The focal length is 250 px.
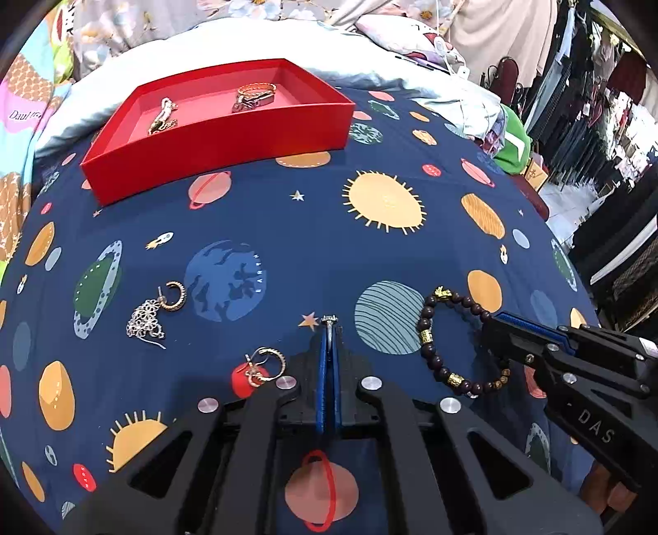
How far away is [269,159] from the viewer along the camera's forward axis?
20.1cm

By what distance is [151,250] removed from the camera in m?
0.139

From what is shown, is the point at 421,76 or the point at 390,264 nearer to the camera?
the point at 390,264

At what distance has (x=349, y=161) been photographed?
0.215 m

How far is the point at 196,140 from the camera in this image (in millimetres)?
155

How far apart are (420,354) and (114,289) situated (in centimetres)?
19.3

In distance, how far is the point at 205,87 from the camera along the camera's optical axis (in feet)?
0.910

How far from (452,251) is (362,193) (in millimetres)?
83

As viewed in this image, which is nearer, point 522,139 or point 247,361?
point 247,361

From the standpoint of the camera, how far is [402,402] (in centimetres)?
6.7

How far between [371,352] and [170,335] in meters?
0.110

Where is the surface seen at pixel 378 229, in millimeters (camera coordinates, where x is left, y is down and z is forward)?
(-34, -26, 174)

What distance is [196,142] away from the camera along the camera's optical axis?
157 mm

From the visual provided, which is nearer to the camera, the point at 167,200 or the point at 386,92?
the point at 167,200

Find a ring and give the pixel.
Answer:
[329,320]

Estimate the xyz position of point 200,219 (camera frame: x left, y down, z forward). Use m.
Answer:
(0.090, -0.034, 0.157)

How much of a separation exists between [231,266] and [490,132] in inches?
35.11

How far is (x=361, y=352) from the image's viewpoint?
12.8 centimetres
